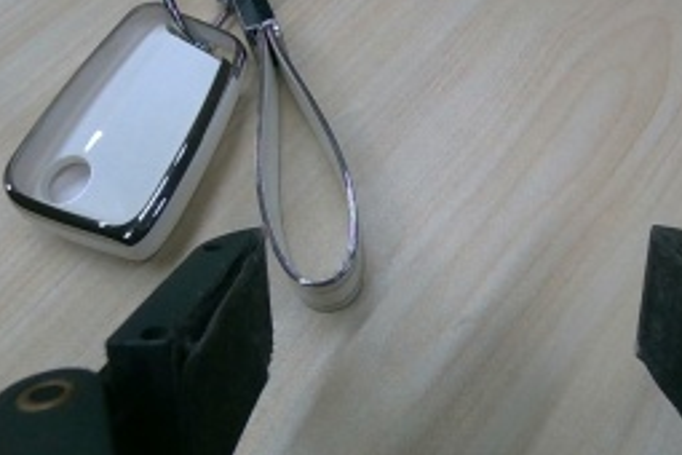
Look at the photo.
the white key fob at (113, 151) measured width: 4.1 centimeters
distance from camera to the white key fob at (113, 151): 13.9 centimeters
